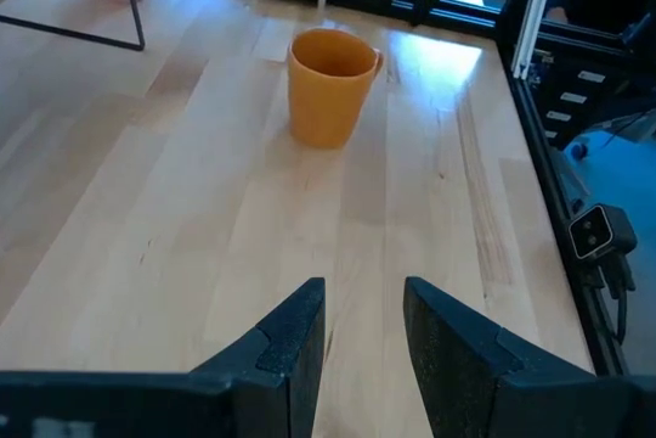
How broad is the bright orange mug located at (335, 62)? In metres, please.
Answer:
0.08 metres
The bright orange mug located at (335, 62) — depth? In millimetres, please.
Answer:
429 millimetres
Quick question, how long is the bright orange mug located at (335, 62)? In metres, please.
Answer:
0.12 metres
